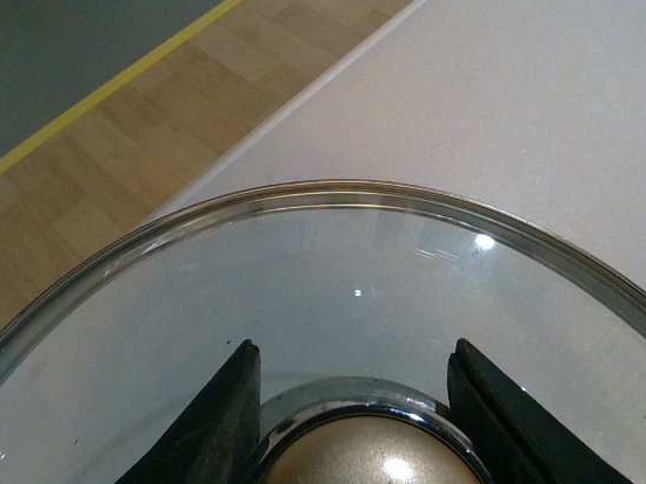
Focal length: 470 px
What's farther from the viewpoint: the wood plank floor at pixel <114, 168> or point <302, 187>? Answer in JSON. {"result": "wood plank floor at pixel <114, 168>"}
point <291, 40> further from lens than point <196, 462>
Answer in JSON. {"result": true}
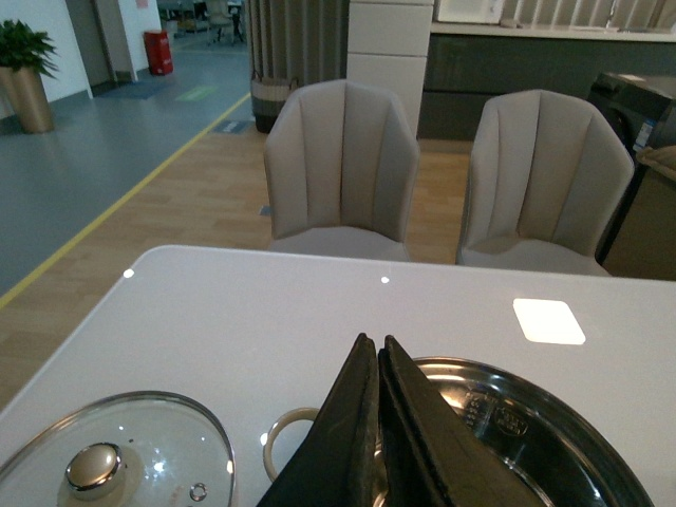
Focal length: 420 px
What's farther from the viewpoint: point <423, 468> or point <335, 331>? Answer in JSON. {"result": "point <335, 331>"}
point <156, 389> further from lens than point <486, 165>
Answer in JSON. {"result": false}
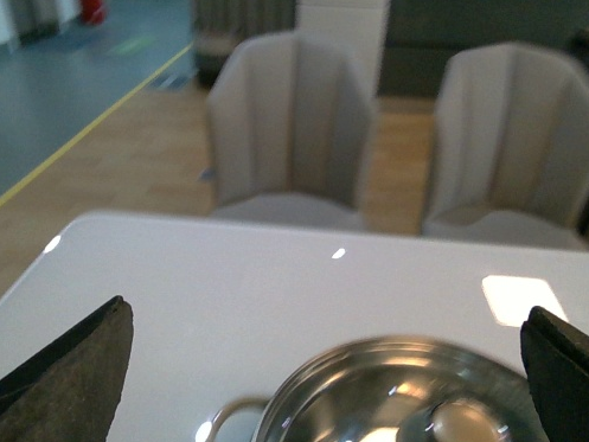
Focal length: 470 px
What's farther from the viewpoint: point <308, 75> or the pot at pixel <294, 436>? Answer in JSON. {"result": "point <308, 75>"}
point <58, 422> further from lens than point <372, 367>
Answer in JSON. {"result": false}
